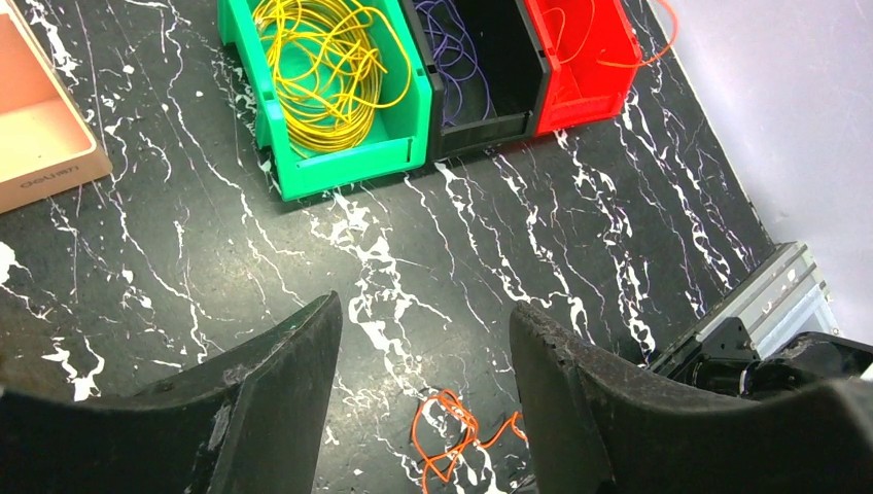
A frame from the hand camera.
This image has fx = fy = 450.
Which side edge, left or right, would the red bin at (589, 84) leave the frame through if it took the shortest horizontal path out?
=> Right
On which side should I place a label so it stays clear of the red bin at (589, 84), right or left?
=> Left
